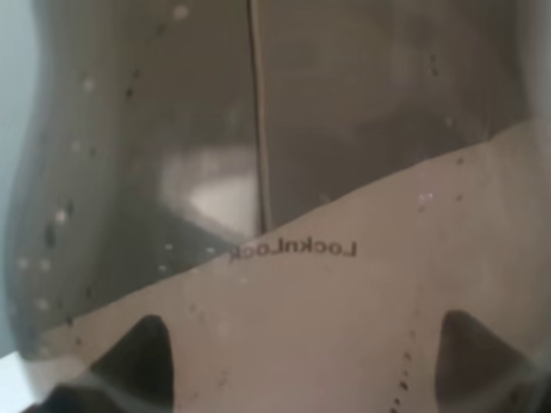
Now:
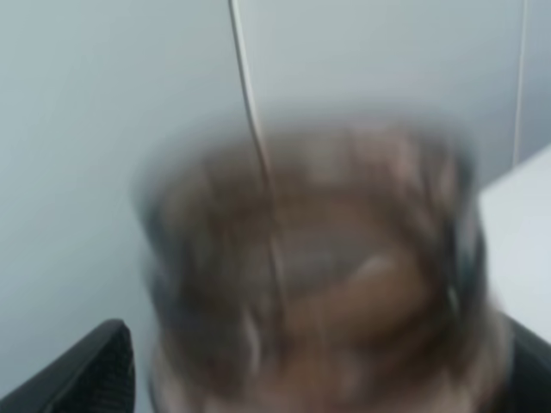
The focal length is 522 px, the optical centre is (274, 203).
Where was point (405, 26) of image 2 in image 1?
out of view
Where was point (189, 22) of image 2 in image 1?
out of view
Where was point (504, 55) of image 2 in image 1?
out of view
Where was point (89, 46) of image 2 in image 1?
out of view
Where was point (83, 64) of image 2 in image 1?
out of view
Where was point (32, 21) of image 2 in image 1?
out of view
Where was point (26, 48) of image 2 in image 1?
out of view
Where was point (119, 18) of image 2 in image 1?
out of view
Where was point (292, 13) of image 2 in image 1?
out of view
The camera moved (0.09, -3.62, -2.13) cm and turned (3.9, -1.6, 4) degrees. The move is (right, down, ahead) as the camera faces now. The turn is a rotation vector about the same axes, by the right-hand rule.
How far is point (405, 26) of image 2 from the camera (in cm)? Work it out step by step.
In image 1: out of view, so can't triangulate
Depth ≈ 51.4 cm
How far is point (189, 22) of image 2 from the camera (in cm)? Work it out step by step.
In image 1: out of view, so can't triangulate
Depth ≈ 40.9 cm
